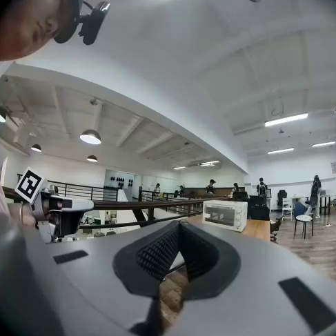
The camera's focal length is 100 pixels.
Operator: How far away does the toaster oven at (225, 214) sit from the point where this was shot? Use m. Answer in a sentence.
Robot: The estimated depth of the toaster oven at (225, 214) from the camera is 0.80 metres.
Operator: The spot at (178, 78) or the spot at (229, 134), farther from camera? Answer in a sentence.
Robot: Out of the spot at (178, 78) and the spot at (229, 134), the one further from the camera is the spot at (229, 134).
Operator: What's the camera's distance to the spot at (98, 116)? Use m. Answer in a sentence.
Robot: From where the picture was taken, the spot at (98, 116) is about 3.02 metres away.
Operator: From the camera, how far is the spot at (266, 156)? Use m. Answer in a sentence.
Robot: From the viewpoint of this photo, the spot at (266, 156) is 3.90 metres away.
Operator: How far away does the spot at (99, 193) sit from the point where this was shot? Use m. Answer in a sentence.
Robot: The range from the camera to the spot at (99, 193) is 5.46 metres.
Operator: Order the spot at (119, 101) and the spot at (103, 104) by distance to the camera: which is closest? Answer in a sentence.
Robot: Between the spot at (119, 101) and the spot at (103, 104), the one that comes first in depth is the spot at (119, 101).
